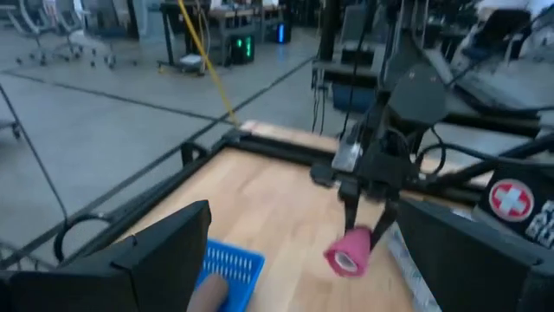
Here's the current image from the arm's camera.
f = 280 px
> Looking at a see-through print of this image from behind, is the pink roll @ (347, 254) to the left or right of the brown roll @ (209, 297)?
Left.
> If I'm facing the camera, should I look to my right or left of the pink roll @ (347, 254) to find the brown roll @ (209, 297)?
Right.
